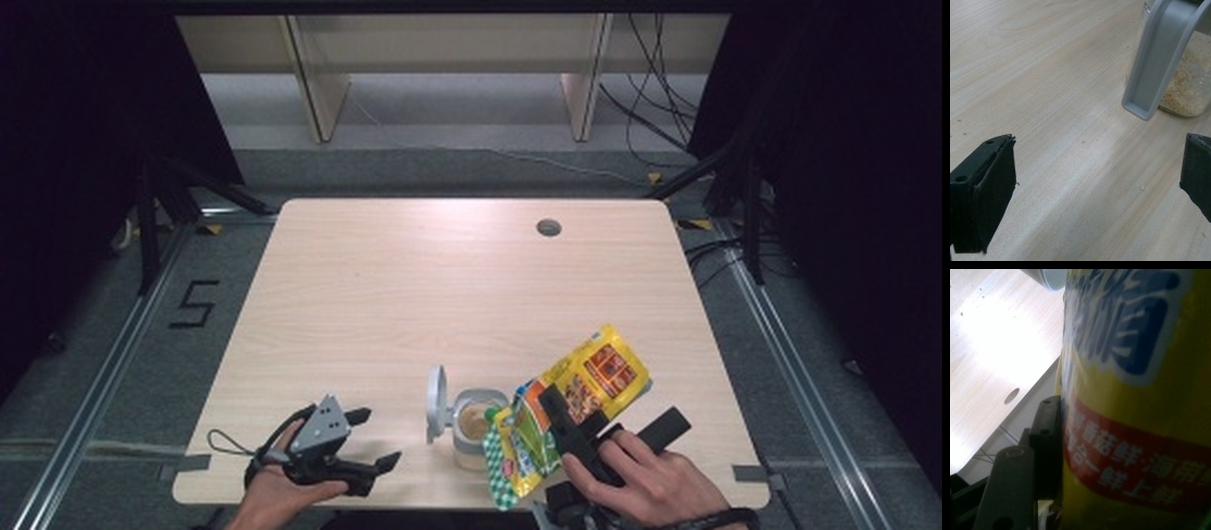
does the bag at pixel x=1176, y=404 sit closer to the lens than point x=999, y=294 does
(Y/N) Y
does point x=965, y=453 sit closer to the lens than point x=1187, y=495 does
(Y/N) N
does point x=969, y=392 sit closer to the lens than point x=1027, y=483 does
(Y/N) N
